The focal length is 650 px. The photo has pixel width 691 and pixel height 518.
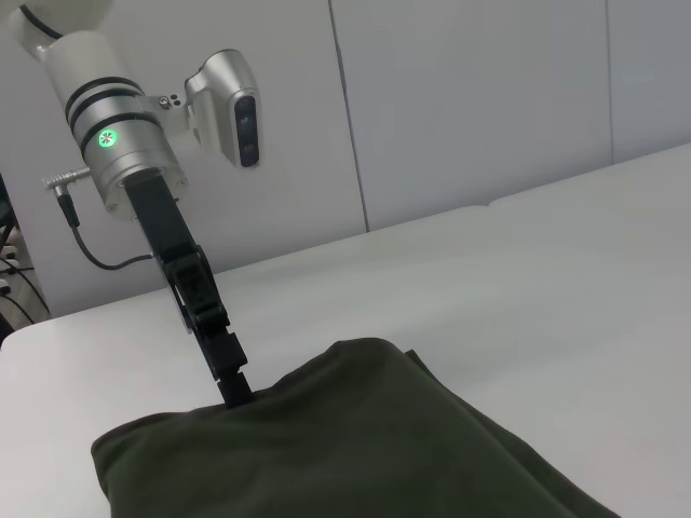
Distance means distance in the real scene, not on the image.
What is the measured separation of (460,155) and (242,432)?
0.57 m

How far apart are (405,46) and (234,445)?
58.0 centimetres

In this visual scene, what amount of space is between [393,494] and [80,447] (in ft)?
0.80

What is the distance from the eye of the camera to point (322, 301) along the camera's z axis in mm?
649

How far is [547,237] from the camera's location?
70.5 centimetres

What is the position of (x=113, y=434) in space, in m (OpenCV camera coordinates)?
(-0.160, 0.116, 0.444)

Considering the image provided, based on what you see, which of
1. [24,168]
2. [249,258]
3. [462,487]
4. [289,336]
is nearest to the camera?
[462,487]

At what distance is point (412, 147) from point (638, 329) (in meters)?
0.45

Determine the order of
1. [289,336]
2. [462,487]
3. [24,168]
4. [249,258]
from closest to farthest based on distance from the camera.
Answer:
[462,487], [289,336], [24,168], [249,258]

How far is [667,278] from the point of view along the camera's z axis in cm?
55.4

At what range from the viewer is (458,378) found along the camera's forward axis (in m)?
0.46

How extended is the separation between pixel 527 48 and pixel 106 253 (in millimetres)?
597

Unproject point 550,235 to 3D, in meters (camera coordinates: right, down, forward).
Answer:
(0.215, -0.028, 0.711)

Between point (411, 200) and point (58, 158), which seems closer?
point (58, 158)

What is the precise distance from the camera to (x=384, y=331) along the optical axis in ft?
1.82

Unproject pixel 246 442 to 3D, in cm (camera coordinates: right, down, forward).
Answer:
(-6.6, 11.4, 41.2)

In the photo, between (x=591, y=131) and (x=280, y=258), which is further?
(x=591, y=131)

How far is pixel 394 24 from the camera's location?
0.81m

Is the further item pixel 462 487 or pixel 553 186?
pixel 553 186

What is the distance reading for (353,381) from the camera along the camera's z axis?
458 mm

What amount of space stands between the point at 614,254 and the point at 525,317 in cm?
15.5

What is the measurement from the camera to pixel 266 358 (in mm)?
548

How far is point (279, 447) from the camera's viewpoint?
0.41m
